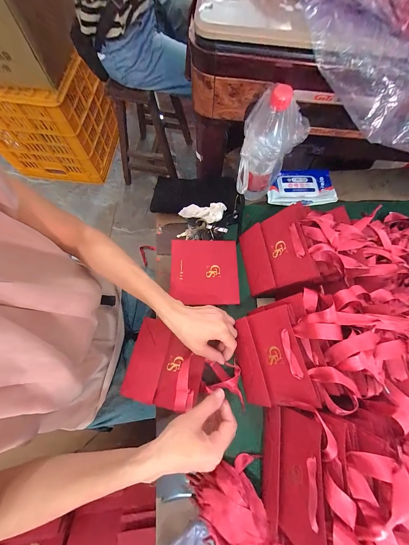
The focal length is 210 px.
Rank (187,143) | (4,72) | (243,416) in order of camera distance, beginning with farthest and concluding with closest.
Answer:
(187,143) → (4,72) → (243,416)

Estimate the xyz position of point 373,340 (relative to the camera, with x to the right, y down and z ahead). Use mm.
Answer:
(214, 86, 266)

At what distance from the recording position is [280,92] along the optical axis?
315 millimetres

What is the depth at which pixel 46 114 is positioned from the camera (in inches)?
31.19

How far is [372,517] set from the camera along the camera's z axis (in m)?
0.215

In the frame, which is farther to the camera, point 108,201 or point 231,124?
point 108,201

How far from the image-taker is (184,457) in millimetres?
261

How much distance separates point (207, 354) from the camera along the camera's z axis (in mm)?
357

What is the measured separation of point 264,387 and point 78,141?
1099 mm

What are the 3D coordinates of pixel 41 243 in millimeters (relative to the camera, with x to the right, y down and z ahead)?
(-215, -38, 277)

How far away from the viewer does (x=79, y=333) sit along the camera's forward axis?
0.347 metres

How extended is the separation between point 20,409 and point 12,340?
0.094 m

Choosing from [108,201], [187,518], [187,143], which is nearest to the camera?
[187,518]

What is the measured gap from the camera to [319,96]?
0.344m

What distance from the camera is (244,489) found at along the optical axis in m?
0.318

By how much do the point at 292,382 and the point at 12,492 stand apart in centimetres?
39.3

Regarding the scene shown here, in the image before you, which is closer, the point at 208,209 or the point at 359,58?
the point at 359,58

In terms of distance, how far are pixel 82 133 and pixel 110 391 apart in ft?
3.238

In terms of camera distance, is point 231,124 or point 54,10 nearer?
point 231,124

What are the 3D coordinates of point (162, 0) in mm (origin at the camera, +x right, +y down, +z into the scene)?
(-128, -836, 646)

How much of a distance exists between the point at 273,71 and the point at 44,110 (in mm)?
892

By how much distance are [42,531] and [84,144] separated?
124.8 cm

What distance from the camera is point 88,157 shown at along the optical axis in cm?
93.7
